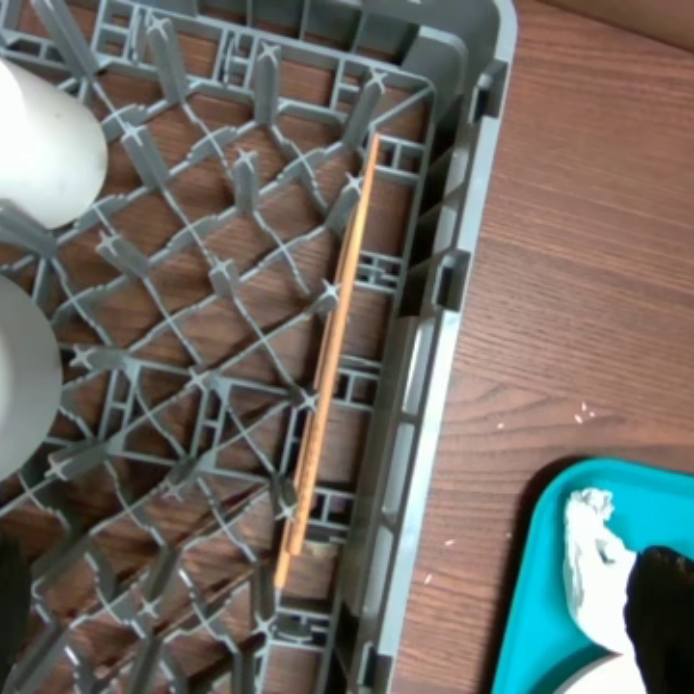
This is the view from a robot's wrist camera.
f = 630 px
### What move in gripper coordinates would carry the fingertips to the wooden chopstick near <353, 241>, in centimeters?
right by 1.2 / down by 2.4 / forward by 25.3

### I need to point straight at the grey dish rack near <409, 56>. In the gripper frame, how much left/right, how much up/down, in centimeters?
right by 4.5 / up by 6.4

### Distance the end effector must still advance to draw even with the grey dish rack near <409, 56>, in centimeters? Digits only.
33.0

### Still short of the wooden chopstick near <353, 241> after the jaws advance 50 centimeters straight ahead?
no

